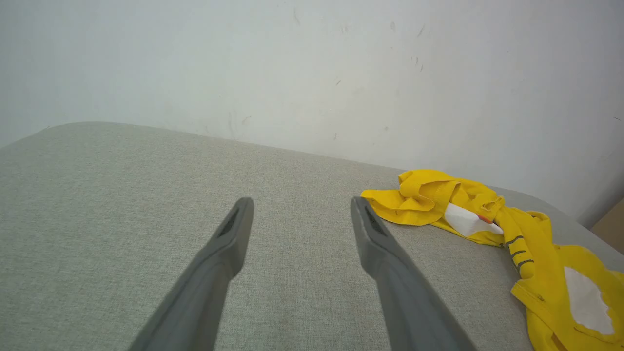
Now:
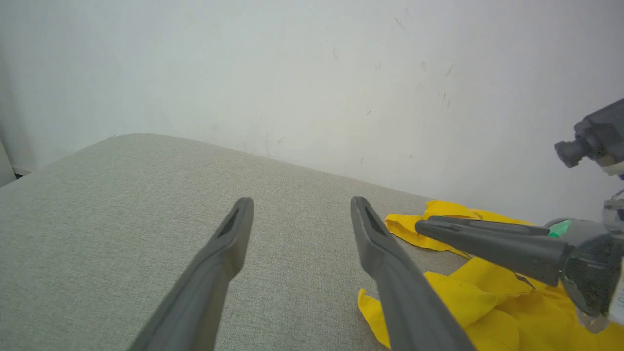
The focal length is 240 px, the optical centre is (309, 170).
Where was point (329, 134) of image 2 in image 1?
[298, 109]
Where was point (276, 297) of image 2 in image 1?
[230, 302]
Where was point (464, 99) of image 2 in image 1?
[438, 63]
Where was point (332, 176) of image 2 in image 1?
[302, 154]
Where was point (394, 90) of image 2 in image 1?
[364, 57]
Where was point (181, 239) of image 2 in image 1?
[112, 242]
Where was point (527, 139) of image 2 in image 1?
[501, 103]
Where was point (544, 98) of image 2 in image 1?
[518, 58]
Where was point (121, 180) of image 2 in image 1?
[43, 178]
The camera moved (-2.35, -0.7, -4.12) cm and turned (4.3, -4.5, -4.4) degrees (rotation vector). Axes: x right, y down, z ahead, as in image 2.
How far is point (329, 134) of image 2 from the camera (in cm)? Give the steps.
In image 1: (298, 109)
Lens distortion: small
With the camera's turn undone = (298, 109) rotated by (-4.3, 4.5, 4.4) degrees = (321, 128)
Parallax in x = 321 − 329 = -8 px, too small to triangulate
Depth by eye ≈ 61.4 cm
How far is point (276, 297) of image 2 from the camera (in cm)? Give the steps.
In image 1: (230, 302)
Lens distortion: small
With the camera's turn undone = (230, 302) rotated by (-4.3, 4.5, 4.4) degrees = (237, 317)
Parallax in x = 237 − 276 = -39 px
Pixels from centre = 237 − 309 = -72 px
Depth = (focal length × move right − pixels from centre × move ahead) ÷ parallax = (240 × (-2.35) − (-72) × (-4.12)) ÷ (-39) = (-564 − 296.64) ÷ (-39) = -860.64 ÷ (-39) = 22.1 cm
